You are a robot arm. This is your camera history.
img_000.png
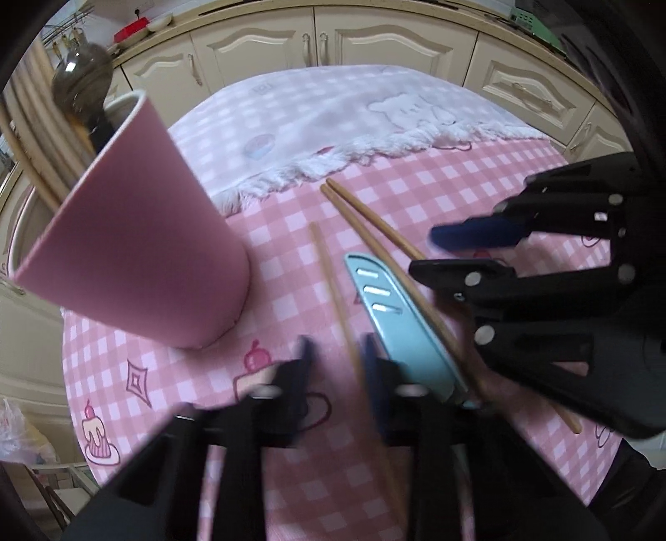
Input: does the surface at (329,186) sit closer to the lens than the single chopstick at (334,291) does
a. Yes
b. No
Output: b.
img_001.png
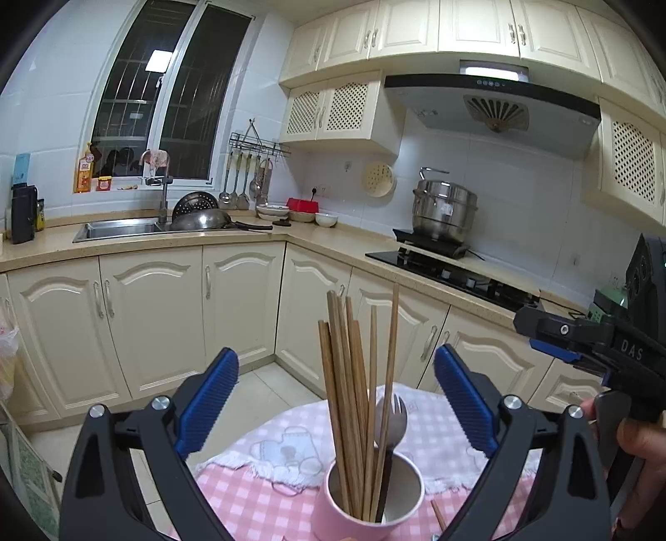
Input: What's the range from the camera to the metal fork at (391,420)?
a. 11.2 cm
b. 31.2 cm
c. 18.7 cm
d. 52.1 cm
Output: c.
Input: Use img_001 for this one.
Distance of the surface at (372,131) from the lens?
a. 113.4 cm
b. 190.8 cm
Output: a.
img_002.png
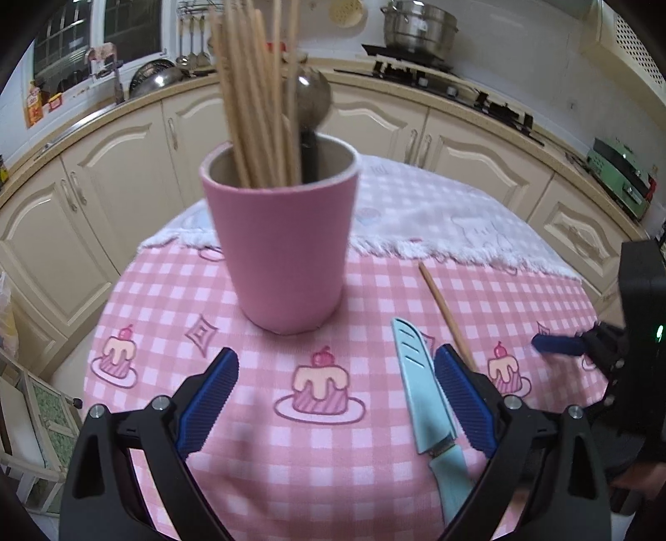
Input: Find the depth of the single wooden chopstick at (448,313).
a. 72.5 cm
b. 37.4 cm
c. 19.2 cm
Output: c.
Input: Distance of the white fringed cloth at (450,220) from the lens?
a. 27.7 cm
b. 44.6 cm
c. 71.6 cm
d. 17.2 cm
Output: a.
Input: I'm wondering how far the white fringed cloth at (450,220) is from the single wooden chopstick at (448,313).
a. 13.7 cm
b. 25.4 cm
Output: a.
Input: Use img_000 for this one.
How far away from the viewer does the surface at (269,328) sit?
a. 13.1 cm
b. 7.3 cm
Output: a.
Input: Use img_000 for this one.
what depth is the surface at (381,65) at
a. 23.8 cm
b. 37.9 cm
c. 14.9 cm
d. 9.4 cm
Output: a.
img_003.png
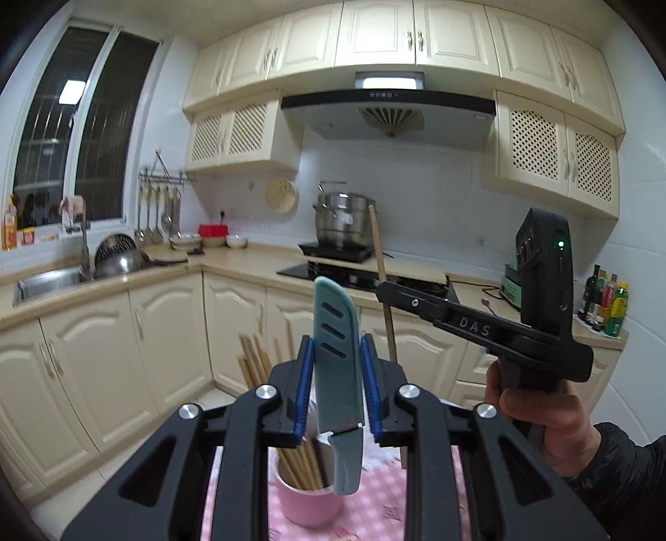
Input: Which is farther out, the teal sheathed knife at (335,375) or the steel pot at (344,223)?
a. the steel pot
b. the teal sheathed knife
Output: a.
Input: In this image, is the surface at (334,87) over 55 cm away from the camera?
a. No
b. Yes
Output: b.
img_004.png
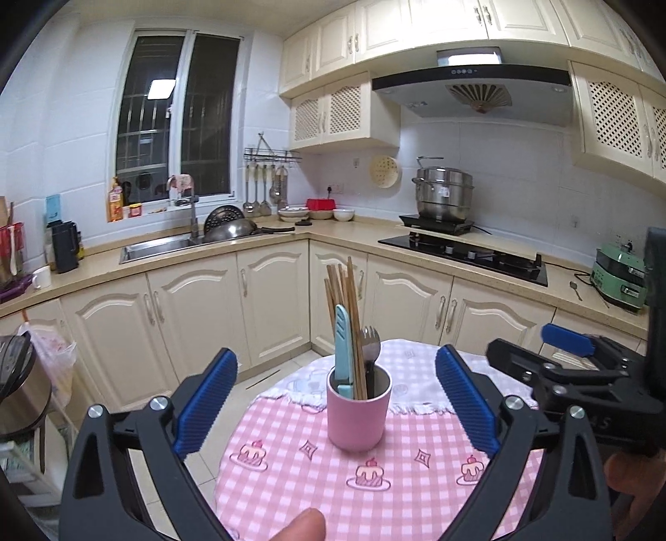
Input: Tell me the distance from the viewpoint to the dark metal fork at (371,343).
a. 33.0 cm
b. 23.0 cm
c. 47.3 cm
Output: a.
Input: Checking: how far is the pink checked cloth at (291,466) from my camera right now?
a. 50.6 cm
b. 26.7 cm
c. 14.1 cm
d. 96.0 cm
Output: b.
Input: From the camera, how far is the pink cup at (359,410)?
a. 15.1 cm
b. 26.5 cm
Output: b.
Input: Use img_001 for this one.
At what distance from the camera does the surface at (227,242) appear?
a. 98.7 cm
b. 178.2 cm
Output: a.
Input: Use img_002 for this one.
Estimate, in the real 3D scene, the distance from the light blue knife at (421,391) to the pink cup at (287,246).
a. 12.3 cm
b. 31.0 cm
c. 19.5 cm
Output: a.
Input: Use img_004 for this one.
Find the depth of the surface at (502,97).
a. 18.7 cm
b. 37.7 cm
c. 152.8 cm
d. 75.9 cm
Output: d.
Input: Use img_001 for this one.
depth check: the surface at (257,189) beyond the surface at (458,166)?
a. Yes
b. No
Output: a.
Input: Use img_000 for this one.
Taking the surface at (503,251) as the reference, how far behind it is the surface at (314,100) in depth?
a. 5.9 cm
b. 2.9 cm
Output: a.
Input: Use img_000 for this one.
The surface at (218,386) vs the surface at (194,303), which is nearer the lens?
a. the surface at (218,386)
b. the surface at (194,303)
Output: b.
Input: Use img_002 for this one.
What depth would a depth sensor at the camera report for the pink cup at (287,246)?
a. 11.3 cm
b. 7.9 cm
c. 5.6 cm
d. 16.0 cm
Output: a.
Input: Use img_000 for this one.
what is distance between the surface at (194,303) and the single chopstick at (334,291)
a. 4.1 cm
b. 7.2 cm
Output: b.
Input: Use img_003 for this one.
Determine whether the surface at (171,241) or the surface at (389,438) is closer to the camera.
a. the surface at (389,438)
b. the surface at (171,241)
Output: a.
